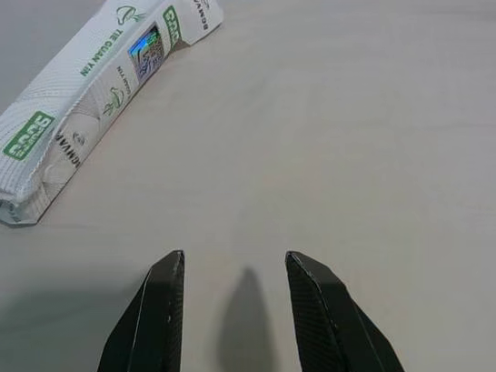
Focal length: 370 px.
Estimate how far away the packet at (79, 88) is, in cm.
17.4
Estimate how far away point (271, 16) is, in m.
0.228
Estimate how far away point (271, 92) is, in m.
0.195
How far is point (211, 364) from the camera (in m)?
0.127
